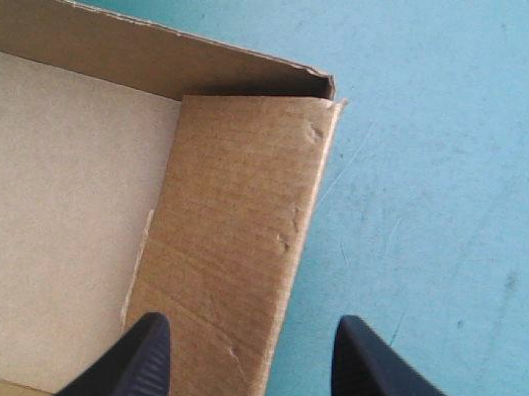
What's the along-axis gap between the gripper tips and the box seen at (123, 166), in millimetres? 166 mm
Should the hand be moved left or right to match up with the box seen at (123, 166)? left
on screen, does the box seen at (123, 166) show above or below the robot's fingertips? above
